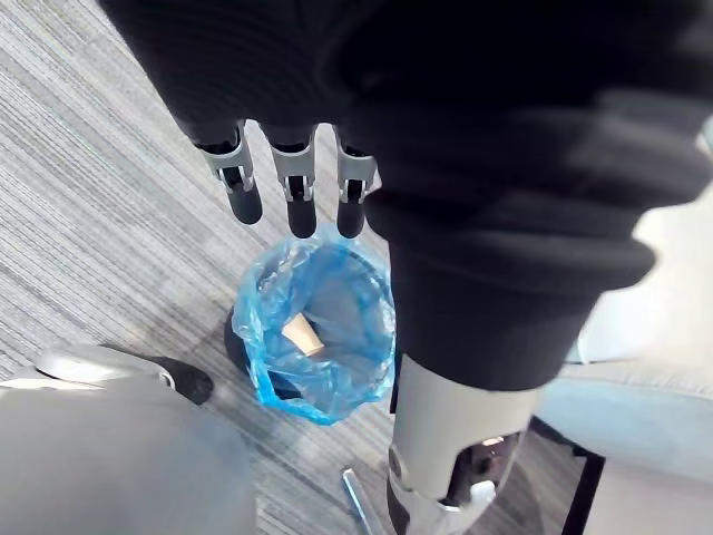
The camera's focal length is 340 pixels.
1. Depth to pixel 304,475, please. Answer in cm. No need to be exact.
Approx. 59 centimetres
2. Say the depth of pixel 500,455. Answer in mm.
Approx. 80 millimetres
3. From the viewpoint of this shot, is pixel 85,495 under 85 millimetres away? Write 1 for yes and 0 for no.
0
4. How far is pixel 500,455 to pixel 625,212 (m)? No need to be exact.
Approx. 0.06 metres
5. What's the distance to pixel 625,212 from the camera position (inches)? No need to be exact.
Approx. 2 inches
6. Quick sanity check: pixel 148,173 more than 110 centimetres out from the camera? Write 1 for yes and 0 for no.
0
